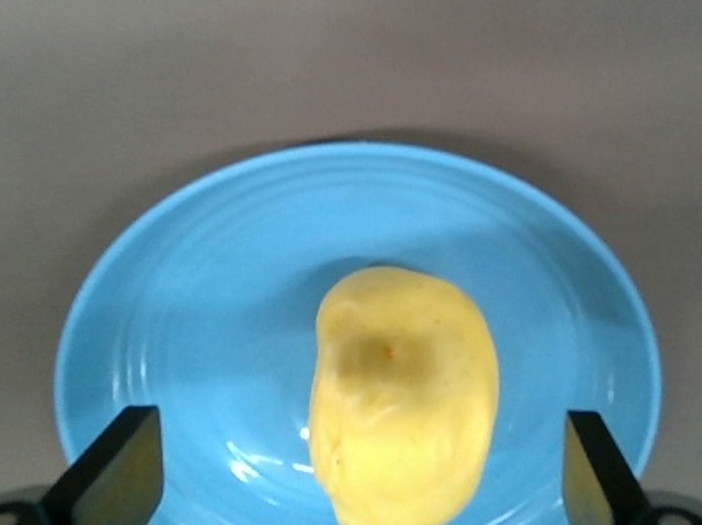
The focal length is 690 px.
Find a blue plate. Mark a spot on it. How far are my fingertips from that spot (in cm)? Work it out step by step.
Where the fingertips would meet: at (369, 425), depth ≈ 16.4 cm
Blue plate: at (191, 319), depth ≈ 22.5 cm
Forward = object depth - fingertip depth = 22.5 - 16.4 = 6.1 cm
Right of the fingertips ≈ -6.3 cm
Down from the fingertips ≈ -1.3 cm
Straight-line distance = √(forward² + right² + down²) = √(6.1² + (-6.3)² + (-1.3)²) = 8.9 cm
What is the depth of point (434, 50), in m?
0.204
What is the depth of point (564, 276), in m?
0.219
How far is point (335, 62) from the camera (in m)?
0.205
